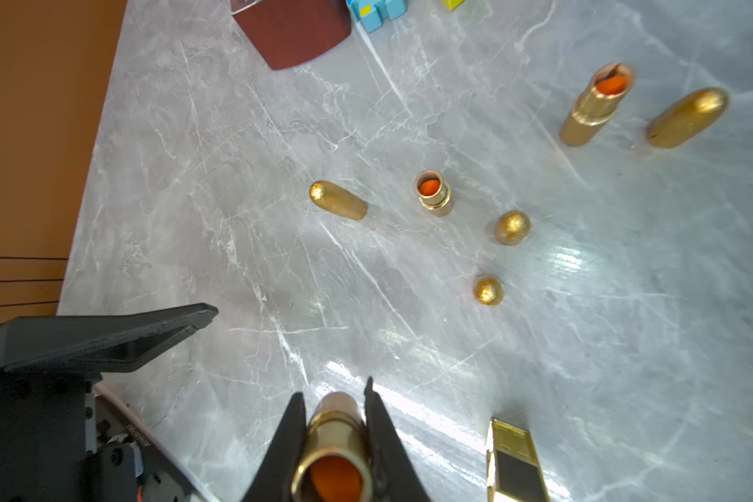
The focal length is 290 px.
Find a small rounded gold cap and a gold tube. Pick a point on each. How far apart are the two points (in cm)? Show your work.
Small rounded gold cap: at (512, 229), depth ≈ 17.1 cm
Gold tube: at (593, 109), depth ≈ 15.1 cm
Difference in the image plane ≈ 6.4 cm
Depth difference = 17.1 - 15.1 = 2.0 cm
Total distance = √(difference in the image plane² + depth difference²) = √(6.4² + 2.0²) = 6.7 cm
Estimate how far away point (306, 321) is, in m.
0.269
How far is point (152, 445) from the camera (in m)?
0.343
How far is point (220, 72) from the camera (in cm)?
34.7
